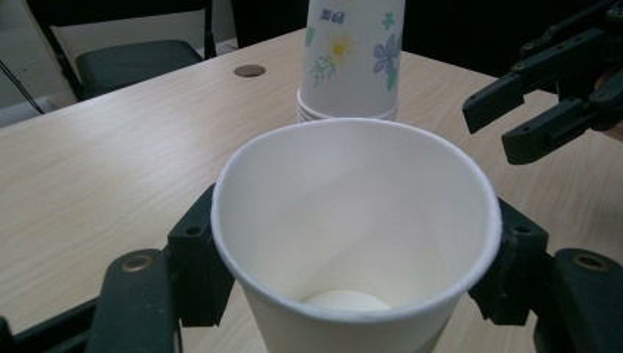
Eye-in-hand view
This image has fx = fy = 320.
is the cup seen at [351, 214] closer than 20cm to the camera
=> Yes
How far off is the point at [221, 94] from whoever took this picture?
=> 43.7cm
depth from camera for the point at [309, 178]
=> 9.9cm
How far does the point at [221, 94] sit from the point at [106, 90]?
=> 72.2cm
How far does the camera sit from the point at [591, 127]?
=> 17.0cm
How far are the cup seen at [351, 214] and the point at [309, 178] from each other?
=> 2.1cm
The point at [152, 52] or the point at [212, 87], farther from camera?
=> The point at [152, 52]
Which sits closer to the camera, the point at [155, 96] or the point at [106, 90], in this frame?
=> The point at [155, 96]
